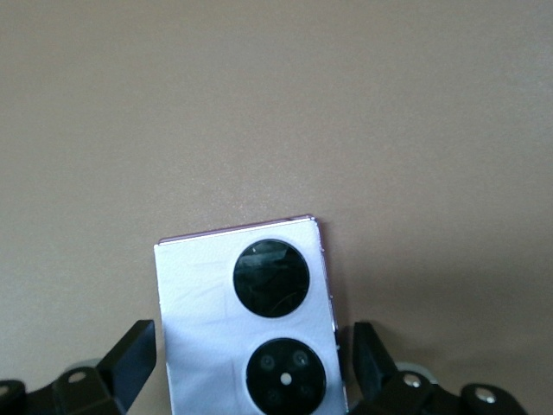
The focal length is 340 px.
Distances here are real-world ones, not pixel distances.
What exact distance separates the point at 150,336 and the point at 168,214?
5.7cm

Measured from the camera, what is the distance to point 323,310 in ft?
0.44

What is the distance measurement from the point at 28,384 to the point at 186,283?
0.11 meters

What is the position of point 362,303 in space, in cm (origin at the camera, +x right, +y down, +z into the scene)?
(3.7, 4.1, 14.7)

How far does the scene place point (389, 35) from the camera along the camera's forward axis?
15.9 cm

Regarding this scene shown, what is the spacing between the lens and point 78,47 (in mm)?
188

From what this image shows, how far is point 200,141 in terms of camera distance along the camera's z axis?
0.553 ft

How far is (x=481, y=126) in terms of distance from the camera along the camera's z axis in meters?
0.15

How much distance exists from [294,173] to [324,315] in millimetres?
65

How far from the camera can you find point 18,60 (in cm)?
19.4

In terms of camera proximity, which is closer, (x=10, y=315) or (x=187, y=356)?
(x=187, y=356)

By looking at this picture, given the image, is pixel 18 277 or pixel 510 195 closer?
pixel 510 195

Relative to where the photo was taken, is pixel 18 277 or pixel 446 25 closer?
pixel 446 25

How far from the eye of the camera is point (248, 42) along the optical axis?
170 mm

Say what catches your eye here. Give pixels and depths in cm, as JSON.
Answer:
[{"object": "phone", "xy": [251, 321], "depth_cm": 13.8}]

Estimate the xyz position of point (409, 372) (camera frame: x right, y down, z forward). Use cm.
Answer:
(4.2, 5.2, 10.6)

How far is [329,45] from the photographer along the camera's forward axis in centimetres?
16.3

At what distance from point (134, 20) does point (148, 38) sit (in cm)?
1.5
